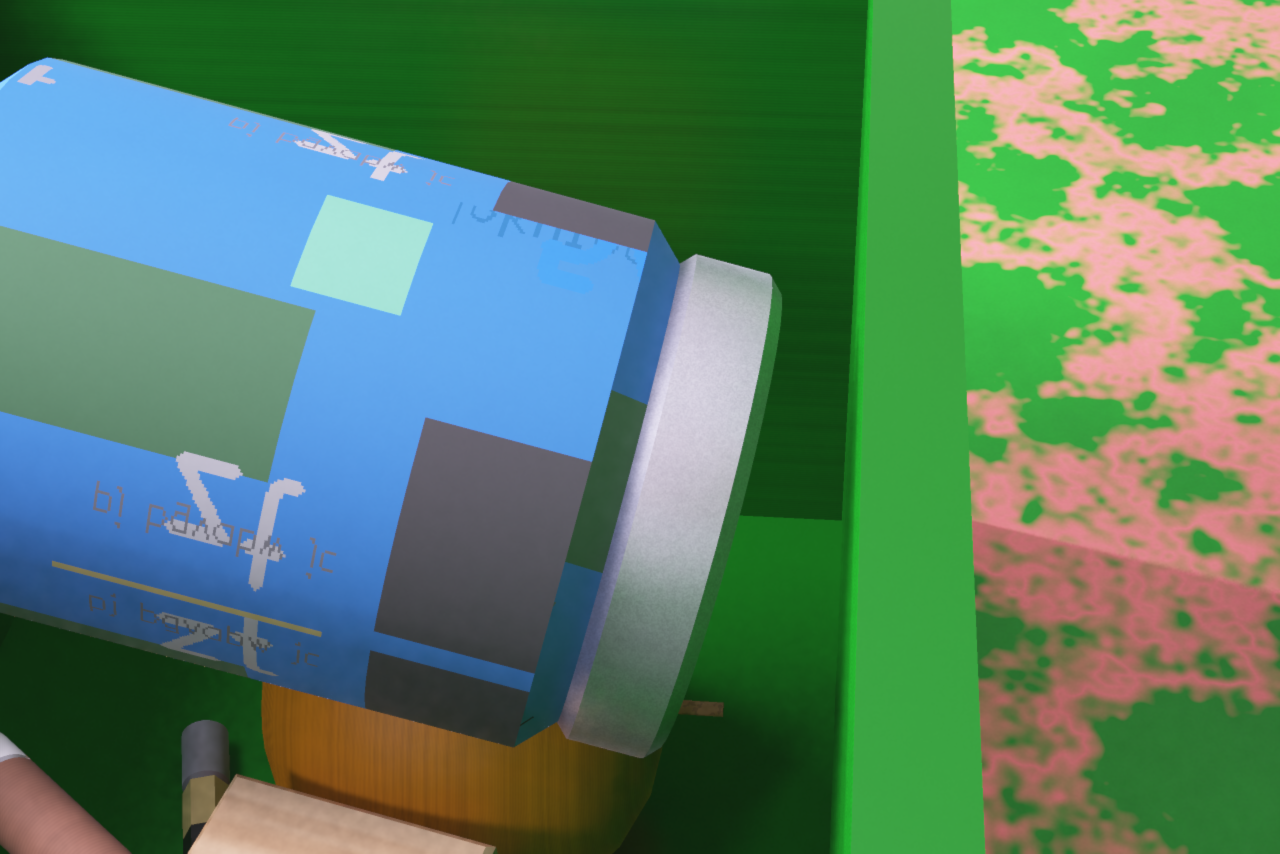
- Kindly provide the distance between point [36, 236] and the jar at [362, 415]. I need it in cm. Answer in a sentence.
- Point [36, 236] and the jar at [362, 415] sit about 4.7 centimetres from each other.
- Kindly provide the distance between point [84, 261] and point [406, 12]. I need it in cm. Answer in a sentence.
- Point [84, 261] and point [406, 12] sit about 13.3 centimetres from each other.
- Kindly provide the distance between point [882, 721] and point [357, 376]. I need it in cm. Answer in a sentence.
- Point [882, 721] and point [357, 376] sit about 9.6 centimetres from each other.
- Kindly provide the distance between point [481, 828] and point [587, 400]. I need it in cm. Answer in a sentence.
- Point [481, 828] and point [587, 400] sit about 9.7 centimetres from each other.
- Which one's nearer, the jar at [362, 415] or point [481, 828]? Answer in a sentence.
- Checking the jar at [362, 415] against point [481, 828], the one with less depth is the jar at [362, 415].
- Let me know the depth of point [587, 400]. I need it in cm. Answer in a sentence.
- The camera sees point [587, 400] at a depth of 23.3 centimetres.
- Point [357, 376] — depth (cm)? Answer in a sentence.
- The range from the camera to point [357, 376] is 23.2 centimetres.
